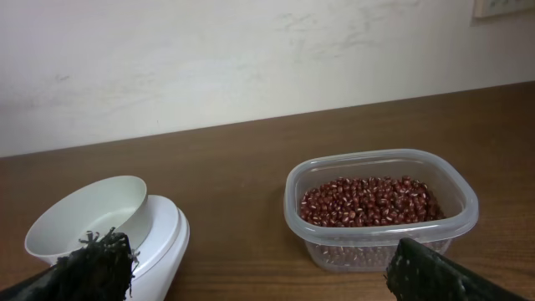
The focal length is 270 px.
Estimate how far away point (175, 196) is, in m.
0.43
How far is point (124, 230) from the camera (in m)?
0.26
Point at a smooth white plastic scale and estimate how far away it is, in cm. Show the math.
Location: (162, 247)
Edge pixels: (139, 247), (182, 256)
Size in pixels = sqrt((182 - 139)**2 + (256 - 247)**2) = 44 px
True size ~ 4.6 cm
Distance = focal length * true size / size in pixels = 270 * 4.6 / 44 = 28.2 cm
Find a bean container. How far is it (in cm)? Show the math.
Location: (346, 249)
Edge pixels: (286, 220), (477, 200)
Size in pixels = sqrt((477 - 286)**2 + (220 - 200)**2) = 192 px
True size ~ 15.7 cm
Distance = focal length * true size / size in pixels = 270 * 15.7 / 192 = 22.1 cm
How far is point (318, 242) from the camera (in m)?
0.22
